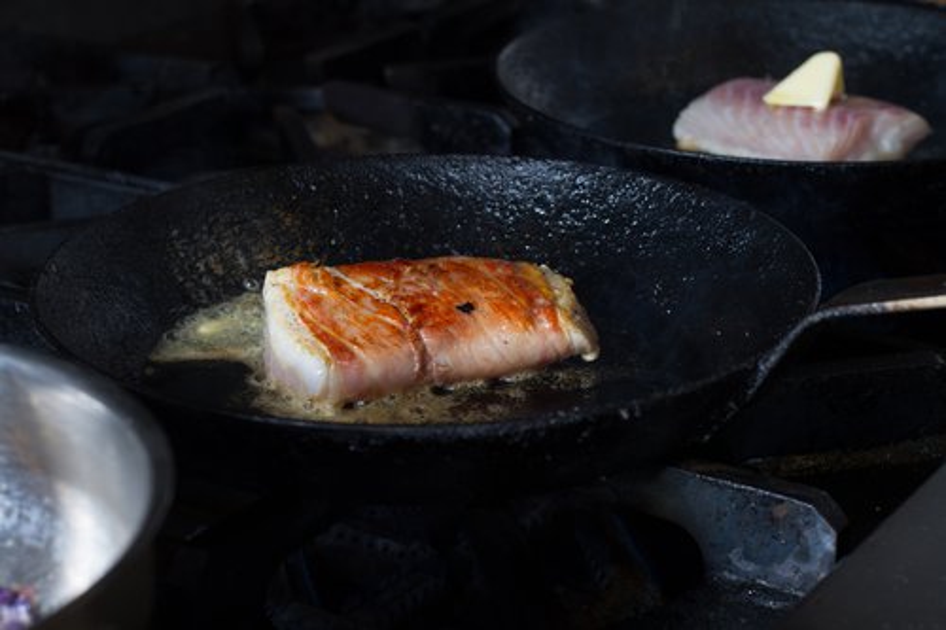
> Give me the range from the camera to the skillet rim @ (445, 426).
Judging by eye, the skillet rim @ (445, 426) is 24.3in from the camera.
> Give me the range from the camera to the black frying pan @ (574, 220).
Judging by eye, the black frying pan @ (574, 220) is 32.3in from the camera.
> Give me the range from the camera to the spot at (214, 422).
Judging by eye, the spot at (214, 422) is 24.5in from the camera.
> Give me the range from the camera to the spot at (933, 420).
Judging by eye, the spot at (933, 420) is 31.0in from the camera.
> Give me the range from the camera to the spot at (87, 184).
Judging by eye, the spot at (87, 184) is 35.6in from the camera.
